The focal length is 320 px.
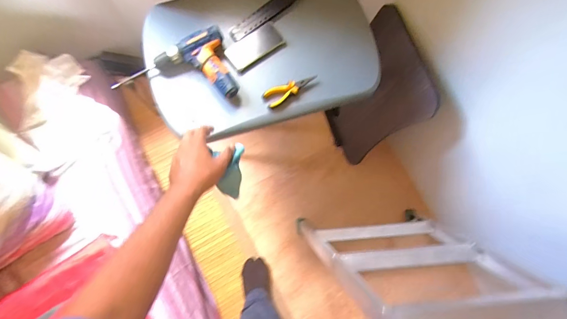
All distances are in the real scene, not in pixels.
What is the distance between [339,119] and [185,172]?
1.01m

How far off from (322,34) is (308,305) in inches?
41.86

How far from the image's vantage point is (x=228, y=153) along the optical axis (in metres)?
0.60

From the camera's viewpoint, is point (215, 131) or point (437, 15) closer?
point (215, 131)

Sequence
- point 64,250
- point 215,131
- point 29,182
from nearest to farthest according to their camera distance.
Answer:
point 215,131 → point 29,182 → point 64,250

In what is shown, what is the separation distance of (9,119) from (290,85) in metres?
1.09

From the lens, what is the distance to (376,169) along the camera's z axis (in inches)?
54.64

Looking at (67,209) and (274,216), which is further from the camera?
(274,216)

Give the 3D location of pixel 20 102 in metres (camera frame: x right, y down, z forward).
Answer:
(-0.977, -0.213, 1.175)

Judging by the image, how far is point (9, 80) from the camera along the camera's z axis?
116.1 cm

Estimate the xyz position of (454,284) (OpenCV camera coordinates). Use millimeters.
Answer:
(671, 489, 1239)

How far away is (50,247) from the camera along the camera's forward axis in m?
1.13

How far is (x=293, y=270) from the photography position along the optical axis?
136.4cm

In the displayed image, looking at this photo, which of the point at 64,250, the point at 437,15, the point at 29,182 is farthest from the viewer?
the point at 64,250

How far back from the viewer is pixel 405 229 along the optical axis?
118.2cm

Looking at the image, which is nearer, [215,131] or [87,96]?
[215,131]

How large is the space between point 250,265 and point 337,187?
50.6 cm

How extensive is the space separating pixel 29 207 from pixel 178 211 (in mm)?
822

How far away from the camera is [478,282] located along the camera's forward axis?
118.3 cm

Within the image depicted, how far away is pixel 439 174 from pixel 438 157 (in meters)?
0.08

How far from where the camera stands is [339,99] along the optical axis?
0.87 m

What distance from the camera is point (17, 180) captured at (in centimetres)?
100.0

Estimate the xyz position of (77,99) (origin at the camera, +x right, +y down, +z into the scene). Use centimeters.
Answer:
(-81.2, -23.7, 124.7)
